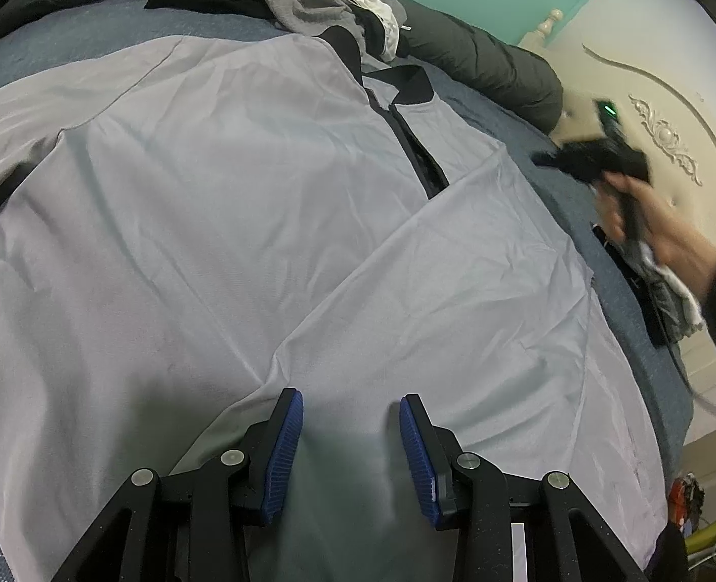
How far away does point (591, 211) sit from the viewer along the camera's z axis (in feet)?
2.12

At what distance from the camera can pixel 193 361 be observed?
0.318 feet

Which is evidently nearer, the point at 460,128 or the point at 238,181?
the point at 238,181

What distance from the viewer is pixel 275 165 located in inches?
5.75

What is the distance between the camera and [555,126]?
33.41 inches

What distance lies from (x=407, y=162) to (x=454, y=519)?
22.6cm

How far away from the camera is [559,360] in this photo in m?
0.18

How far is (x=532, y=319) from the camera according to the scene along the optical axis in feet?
0.62

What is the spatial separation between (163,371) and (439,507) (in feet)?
0.31

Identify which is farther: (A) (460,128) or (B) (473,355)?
(A) (460,128)

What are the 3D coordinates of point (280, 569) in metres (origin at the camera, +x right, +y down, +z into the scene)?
(-0.026, 0.093, 0.072)

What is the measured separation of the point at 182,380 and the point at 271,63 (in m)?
0.22

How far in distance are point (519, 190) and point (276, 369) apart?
33.0 centimetres

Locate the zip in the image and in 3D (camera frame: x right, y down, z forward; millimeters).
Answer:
[418, 154], at (52, -118, 250)

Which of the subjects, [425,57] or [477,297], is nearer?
[477,297]

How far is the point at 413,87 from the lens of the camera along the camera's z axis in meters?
0.32

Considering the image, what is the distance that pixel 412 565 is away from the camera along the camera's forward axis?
0.09m

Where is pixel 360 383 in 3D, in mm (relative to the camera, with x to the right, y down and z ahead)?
(1, 37, 123)

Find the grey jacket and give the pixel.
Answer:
[208, 215]
